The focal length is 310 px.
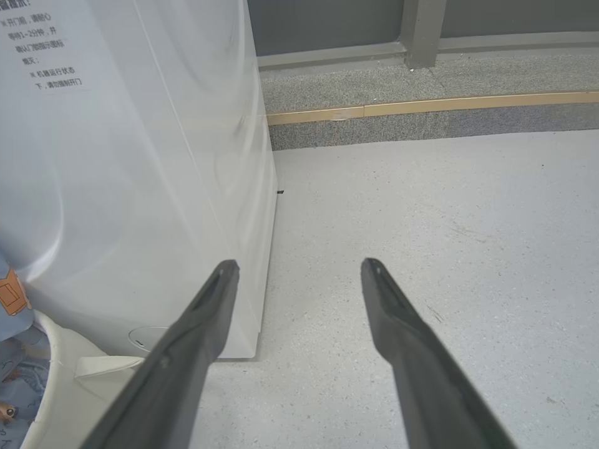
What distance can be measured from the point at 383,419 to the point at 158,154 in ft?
1.448

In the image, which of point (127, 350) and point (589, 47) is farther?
point (589, 47)

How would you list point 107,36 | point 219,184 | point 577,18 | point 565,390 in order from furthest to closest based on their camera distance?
point 577,18 > point 565,390 > point 219,184 > point 107,36

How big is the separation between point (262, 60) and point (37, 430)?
3.448 ft

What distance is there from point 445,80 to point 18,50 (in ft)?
3.297

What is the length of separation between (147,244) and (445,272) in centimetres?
52.3

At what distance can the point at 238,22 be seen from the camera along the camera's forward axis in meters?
0.431

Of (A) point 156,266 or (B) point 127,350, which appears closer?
(A) point 156,266

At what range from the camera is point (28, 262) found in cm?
32.8

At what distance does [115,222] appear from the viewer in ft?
0.856

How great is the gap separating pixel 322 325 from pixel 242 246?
221 millimetres

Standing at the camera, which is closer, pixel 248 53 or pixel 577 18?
pixel 248 53

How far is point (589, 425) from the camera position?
0.391 m

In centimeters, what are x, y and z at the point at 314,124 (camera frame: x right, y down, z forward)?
(4.3, -28.8, 88.3)

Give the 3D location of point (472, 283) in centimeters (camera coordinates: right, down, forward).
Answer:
(31.9, 10.9, 56.5)

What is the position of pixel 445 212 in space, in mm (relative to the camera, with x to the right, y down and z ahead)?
(331, -26, 699)

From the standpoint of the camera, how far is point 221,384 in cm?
47.9

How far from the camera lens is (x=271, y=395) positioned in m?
0.461

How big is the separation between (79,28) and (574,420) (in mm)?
662

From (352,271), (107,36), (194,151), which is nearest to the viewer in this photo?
(107,36)

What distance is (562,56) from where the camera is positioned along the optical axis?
0.953 m

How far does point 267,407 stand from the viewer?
450 millimetres

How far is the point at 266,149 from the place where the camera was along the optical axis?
0.629 meters
